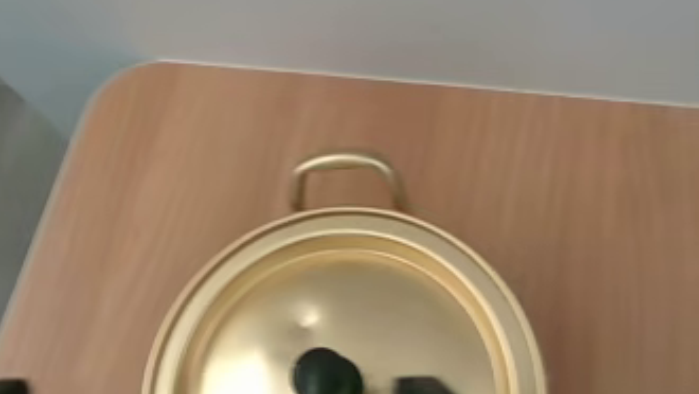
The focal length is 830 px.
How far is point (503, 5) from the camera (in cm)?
40.3
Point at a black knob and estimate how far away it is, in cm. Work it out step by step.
Pixel: (329, 382)
Edge pixels: (293, 384), (363, 384)
Apparent span = 363 − 293 = 70 px
Actual span ≈ 2.8 cm
Depth = focal length × actual span / apparent span = 830 × 2.8 / 70 = 33.2 cm
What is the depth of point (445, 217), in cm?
44.8
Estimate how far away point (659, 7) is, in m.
0.375
